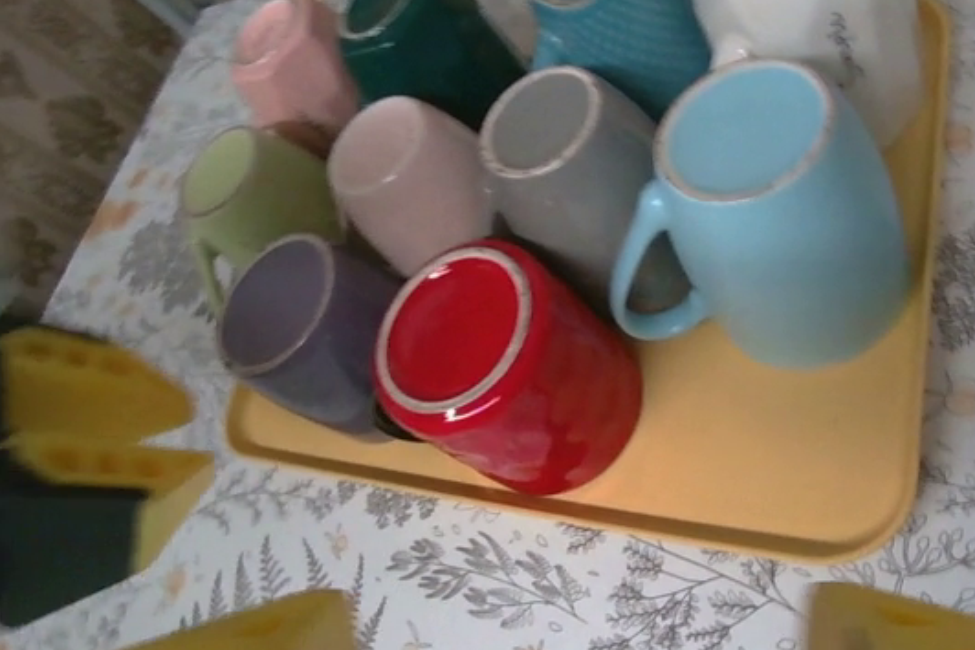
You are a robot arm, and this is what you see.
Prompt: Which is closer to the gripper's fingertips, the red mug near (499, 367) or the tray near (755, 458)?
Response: the red mug

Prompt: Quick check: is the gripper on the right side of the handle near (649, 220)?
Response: no

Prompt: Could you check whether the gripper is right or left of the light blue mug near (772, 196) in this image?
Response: left

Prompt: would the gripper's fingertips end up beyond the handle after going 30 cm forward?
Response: yes

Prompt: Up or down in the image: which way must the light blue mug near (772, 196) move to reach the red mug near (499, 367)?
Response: down

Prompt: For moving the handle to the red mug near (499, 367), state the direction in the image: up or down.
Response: down

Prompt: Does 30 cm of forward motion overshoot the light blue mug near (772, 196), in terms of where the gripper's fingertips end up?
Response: yes

